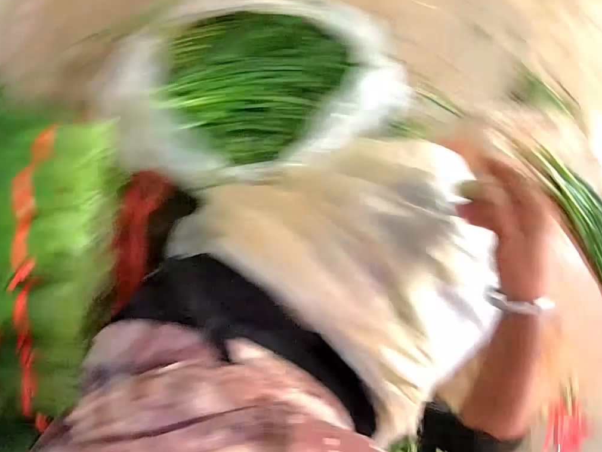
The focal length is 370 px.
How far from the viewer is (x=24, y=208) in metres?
0.445

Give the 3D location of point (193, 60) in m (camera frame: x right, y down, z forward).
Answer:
(-0.229, -0.371, 0.728)

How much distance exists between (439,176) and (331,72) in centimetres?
50.3

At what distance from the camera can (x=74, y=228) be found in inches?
18.21

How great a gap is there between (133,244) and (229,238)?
1.252 ft

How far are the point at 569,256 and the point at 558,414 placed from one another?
306 millimetres

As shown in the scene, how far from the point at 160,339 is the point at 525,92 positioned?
137.9cm

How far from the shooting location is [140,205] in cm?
67.4

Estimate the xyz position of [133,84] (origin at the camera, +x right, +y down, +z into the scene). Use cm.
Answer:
(-35.7, -31.9, 70.0)

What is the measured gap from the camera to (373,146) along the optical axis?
41.7 centimetres

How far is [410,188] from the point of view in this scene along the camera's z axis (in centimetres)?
37.1

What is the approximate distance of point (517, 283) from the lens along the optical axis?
0.908ft

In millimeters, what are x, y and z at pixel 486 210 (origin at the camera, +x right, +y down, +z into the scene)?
(169, -17, 302)

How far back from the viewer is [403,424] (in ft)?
1.277

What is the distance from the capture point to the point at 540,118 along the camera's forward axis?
0.577 meters

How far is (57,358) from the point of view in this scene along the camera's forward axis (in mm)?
432
